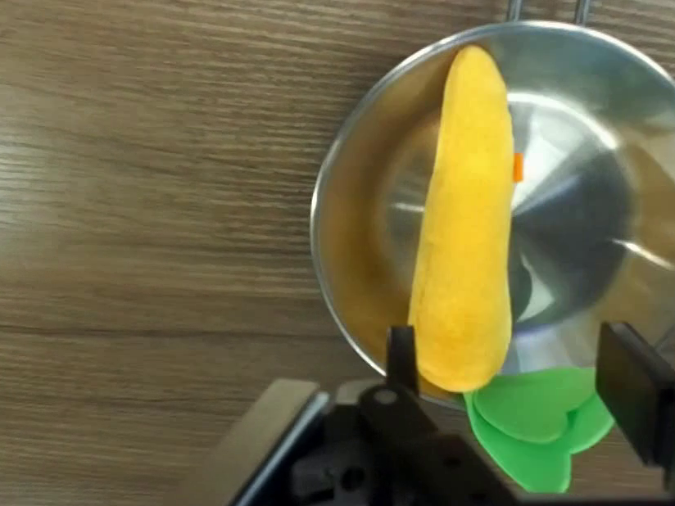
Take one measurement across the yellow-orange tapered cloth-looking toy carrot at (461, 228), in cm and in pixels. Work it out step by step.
Physical size ≈ 10.7 cm
Edge pixels: (459, 391), (464, 49)
Size in pixels = √((464 − 459)² + (391 − 49)²) = 342 px
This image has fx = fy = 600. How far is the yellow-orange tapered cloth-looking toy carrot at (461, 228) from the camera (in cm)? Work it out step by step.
Distance from the camera = focal length × physical size ÷ size in pixels = 600 × 10.7 ÷ 342 = 18.8 cm
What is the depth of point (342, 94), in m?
0.209
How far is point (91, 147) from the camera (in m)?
0.218
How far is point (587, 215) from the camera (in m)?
0.223
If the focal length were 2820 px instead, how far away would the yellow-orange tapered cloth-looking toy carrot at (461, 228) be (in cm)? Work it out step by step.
Distance from the camera = focal length × physical size ÷ size in pixels = 2820 × 10.7 ÷ 342 = 88.2 cm
